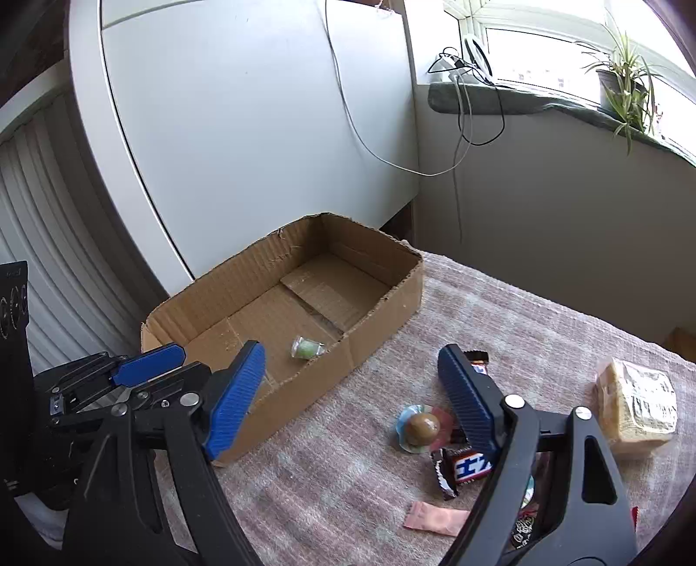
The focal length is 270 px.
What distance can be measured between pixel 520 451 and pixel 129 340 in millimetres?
526

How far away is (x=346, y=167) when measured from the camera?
46.7cm

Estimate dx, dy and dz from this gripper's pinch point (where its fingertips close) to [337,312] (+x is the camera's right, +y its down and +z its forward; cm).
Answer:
(-1.3, 0.2, 14.7)

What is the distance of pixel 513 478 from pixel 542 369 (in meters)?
0.204

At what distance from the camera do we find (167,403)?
0.350 feet

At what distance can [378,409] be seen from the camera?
0.199 meters

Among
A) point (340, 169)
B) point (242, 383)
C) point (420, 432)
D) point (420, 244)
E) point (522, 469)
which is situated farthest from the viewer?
point (420, 244)

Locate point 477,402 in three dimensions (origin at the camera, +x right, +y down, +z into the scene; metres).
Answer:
(0.043, 0.043, 0.076)

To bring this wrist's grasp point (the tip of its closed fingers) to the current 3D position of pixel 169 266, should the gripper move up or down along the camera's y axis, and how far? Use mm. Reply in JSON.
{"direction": "up", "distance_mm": 46}

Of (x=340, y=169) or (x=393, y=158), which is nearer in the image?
(x=340, y=169)

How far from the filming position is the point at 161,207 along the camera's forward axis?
0.241 meters

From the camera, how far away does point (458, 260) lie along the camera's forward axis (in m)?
0.763

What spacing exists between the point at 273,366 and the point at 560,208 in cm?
65.0

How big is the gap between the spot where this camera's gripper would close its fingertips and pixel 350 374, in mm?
111

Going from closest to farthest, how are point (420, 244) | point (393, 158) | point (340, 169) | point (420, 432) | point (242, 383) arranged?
point (242, 383)
point (420, 432)
point (340, 169)
point (393, 158)
point (420, 244)

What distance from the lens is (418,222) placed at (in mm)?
792

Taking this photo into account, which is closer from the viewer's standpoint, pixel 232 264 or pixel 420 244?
pixel 232 264

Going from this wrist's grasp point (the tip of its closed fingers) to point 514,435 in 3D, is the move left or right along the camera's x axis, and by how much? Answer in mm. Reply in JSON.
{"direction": "right", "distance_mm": 46}

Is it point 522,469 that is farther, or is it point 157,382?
point 157,382

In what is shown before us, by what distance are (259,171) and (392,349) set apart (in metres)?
0.282

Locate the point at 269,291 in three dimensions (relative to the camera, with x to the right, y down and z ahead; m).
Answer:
(-0.097, 0.021, 0.319)

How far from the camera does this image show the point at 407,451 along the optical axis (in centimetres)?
16.8

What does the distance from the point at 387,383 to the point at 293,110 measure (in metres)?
0.372

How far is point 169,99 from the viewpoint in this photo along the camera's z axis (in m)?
0.196

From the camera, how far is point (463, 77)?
1.562 ft

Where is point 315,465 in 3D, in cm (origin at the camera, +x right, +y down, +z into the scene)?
(-2.6, 14.3, 16.5)

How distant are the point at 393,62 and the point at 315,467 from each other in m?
0.692
